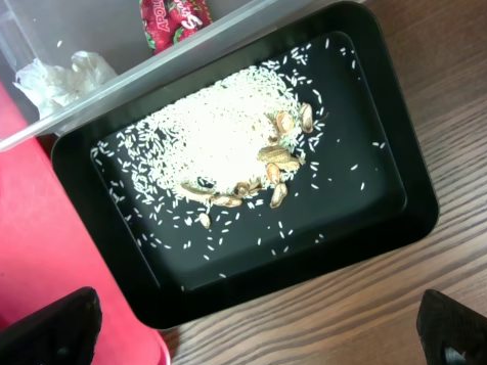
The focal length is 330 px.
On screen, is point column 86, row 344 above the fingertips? no
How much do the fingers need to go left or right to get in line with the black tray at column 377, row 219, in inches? 4.1 inches right
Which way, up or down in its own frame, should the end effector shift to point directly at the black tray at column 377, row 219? down
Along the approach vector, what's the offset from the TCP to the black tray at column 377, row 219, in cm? 18.4 centimeters
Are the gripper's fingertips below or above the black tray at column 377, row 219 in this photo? below
